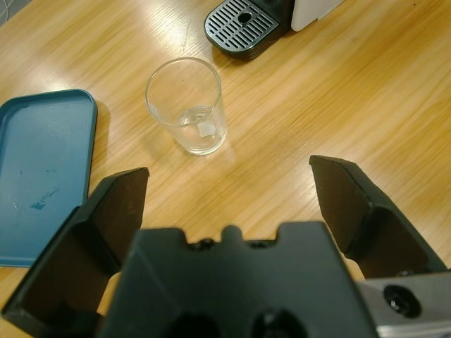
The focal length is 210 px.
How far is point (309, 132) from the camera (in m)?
0.258
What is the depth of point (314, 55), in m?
0.278
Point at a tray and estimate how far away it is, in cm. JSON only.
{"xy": [41, 161], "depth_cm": 28.6}
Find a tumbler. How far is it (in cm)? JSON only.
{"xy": [187, 105], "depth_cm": 26.5}
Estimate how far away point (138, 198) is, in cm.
10.6
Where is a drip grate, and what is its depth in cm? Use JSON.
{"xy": [242, 24], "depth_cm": 27.0}
